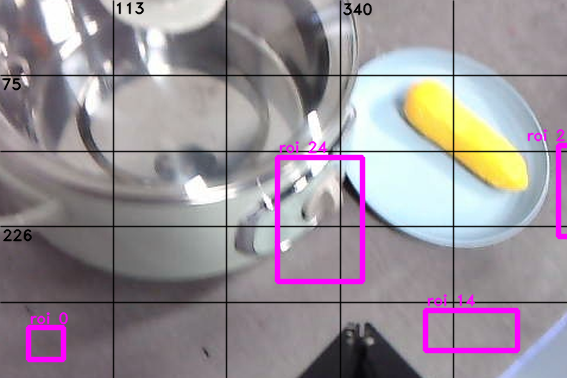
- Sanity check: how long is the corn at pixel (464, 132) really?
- The length of the corn at pixel (464, 132) is about 14 cm.
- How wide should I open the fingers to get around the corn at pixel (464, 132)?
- The real width of the corn at pixel (464, 132) is roughly 4 cm.
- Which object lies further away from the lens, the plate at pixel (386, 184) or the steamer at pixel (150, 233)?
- Between the plate at pixel (386, 184) and the steamer at pixel (150, 233), the one lying at greater depth is the plate.
